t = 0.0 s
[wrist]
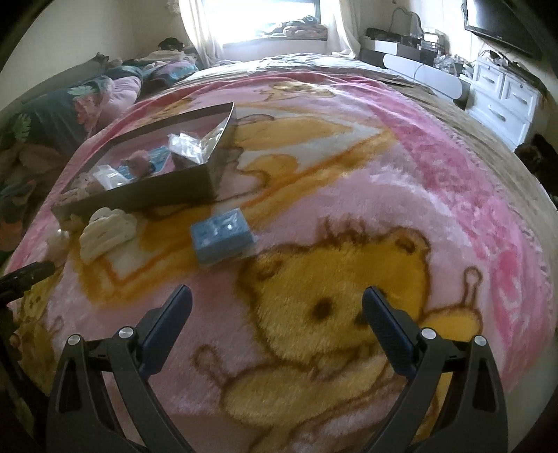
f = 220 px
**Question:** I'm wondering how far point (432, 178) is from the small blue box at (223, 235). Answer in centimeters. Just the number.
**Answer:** 24.8

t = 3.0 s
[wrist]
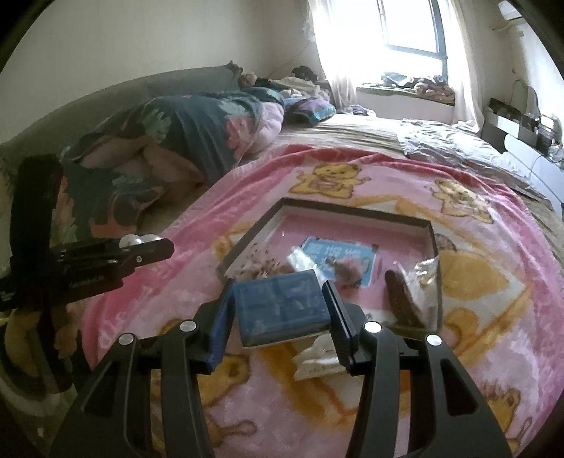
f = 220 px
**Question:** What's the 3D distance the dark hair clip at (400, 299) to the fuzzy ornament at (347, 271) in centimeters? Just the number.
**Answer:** 8.1

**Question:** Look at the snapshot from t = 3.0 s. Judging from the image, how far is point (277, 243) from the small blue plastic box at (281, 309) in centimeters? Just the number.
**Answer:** 29.4

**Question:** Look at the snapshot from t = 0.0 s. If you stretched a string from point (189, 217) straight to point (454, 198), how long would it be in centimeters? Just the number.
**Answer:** 29.3

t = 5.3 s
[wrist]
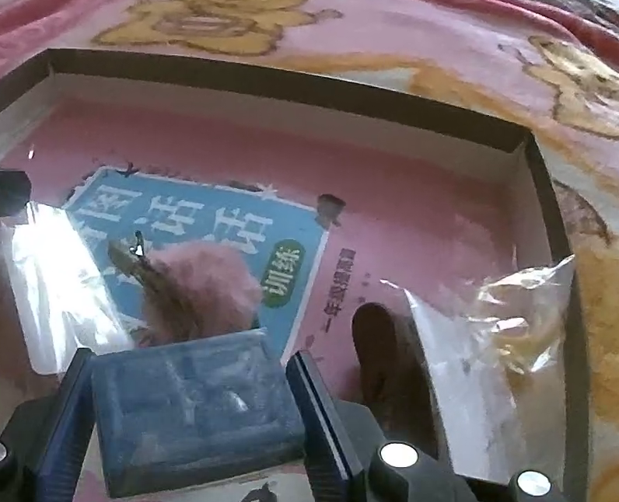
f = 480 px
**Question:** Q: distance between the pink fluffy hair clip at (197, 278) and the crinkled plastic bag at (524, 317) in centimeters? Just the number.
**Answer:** 11.4

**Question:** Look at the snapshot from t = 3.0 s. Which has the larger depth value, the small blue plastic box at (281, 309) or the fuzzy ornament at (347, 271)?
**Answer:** fuzzy ornament

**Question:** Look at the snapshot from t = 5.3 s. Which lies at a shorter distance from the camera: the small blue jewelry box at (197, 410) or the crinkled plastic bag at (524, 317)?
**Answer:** small blue jewelry box

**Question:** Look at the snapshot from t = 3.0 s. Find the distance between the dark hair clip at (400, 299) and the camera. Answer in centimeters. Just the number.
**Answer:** 22.8

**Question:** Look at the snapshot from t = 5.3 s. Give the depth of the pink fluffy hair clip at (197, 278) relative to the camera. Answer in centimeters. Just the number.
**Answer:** 14.7

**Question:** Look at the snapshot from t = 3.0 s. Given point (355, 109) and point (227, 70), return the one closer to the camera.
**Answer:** point (227, 70)

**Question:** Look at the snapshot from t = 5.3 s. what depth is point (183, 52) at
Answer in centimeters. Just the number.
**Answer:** 33.1

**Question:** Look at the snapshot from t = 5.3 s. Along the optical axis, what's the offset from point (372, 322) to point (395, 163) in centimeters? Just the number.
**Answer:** 9.6

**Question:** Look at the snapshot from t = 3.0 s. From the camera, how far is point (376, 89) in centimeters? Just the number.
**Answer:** 204.9

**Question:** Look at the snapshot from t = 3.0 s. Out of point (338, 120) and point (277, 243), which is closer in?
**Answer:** point (277, 243)

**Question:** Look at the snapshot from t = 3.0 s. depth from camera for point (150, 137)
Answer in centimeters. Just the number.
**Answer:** 47.5

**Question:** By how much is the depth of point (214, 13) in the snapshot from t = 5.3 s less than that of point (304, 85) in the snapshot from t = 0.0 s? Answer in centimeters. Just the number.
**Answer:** 10.3

